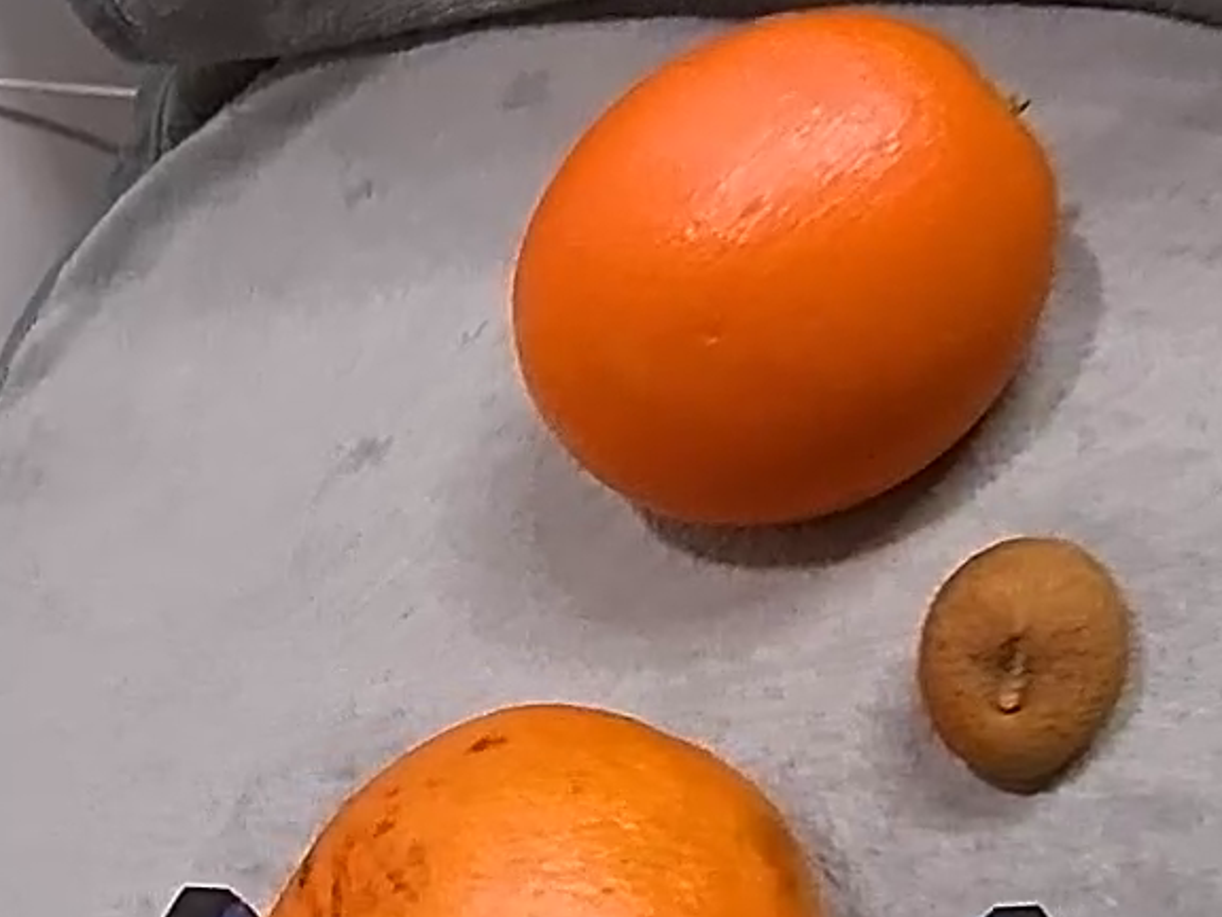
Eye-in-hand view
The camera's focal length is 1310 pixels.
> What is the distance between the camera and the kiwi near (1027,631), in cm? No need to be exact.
It's about 14 cm away.
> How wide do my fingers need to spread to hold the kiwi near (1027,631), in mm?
It measures about 27 mm.
